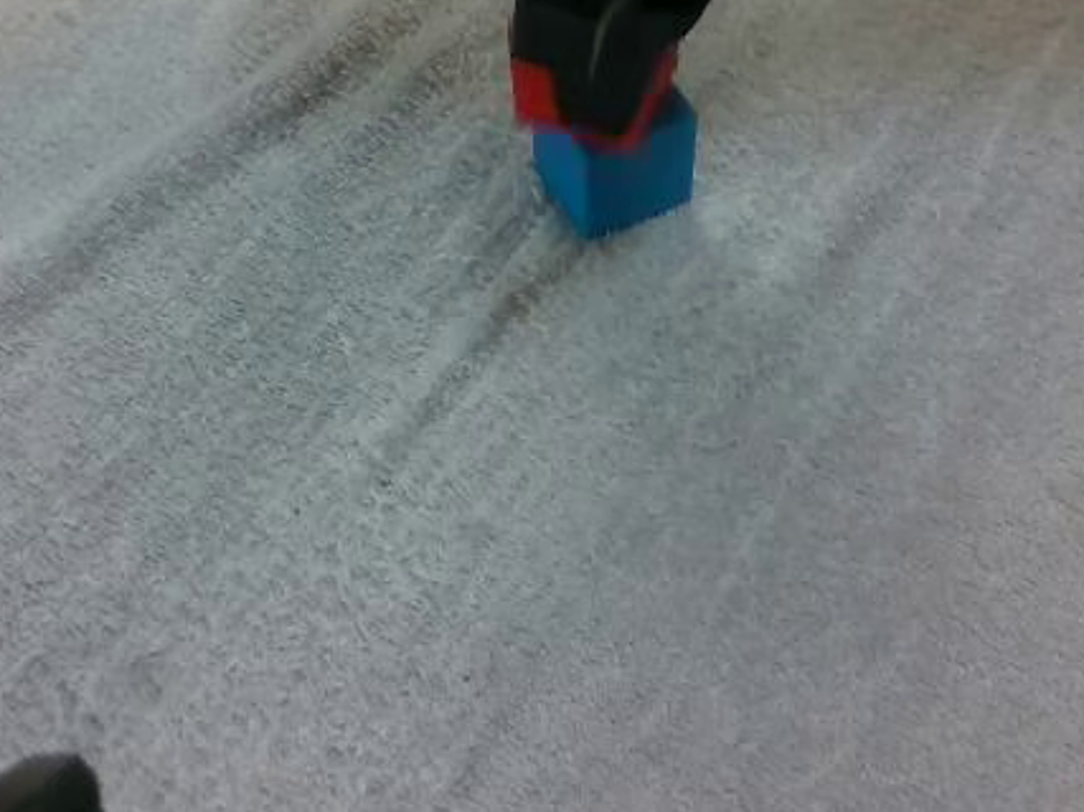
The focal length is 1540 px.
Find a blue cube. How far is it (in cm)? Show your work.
Pixel: (608, 191)
Edge pixels: (545, 188), (695, 147)
Span in pixels = √((695 - 545)² + (188 - 147)²) = 156 px
Actual span ≈ 4.6 cm
Depth = focal length × actual span / span in pixels = 1540 × 4.6 / 156 = 45.4 cm
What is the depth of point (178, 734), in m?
0.351
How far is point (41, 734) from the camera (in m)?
0.348
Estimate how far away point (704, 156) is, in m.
0.477
